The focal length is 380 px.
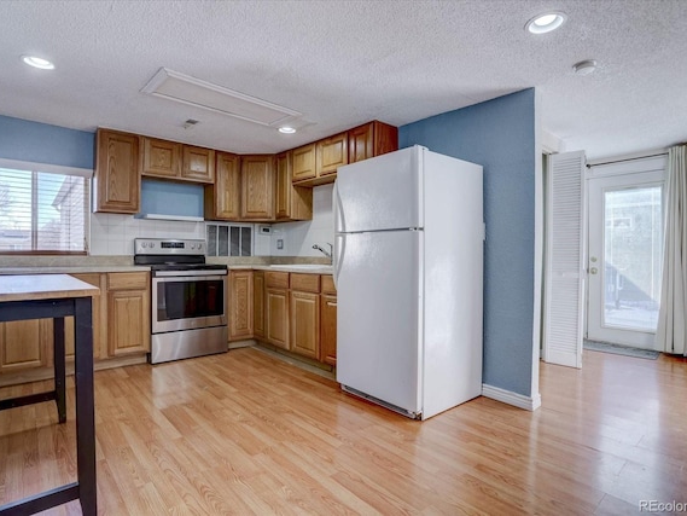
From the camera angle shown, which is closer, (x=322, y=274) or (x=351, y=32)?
(x=351, y=32)

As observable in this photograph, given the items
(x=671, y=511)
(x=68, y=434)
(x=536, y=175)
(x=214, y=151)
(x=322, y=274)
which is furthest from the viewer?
(x=214, y=151)

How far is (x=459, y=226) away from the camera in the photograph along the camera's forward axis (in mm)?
2658

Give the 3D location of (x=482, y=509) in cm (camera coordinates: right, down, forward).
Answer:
(56, 102, 158)

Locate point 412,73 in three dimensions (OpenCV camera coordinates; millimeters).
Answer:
(428, -1159, 2420)

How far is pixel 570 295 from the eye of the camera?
364cm

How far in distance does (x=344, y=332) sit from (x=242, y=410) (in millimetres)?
886

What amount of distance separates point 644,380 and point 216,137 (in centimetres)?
437

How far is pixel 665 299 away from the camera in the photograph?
4.11 meters

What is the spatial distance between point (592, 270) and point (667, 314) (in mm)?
822

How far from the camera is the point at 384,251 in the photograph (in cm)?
255

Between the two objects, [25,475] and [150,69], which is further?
[150,69]

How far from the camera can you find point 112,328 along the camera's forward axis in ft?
10.8

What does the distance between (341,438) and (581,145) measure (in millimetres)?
3848

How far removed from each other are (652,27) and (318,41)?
1657mm

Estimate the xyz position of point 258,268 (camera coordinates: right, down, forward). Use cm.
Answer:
(-92, 12, 410)

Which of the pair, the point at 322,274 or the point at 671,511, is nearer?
the point at 671,511

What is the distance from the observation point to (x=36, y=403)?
234 centimetres

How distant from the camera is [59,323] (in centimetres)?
213

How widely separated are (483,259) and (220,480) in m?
2.22

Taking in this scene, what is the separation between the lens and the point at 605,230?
4.62 metres

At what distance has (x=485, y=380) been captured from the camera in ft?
9.40

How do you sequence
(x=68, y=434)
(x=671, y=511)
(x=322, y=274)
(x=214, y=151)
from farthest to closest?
(x=214, y=151)
(x=322, y=274)
(x=68, y=434)
(x=671, y=511)
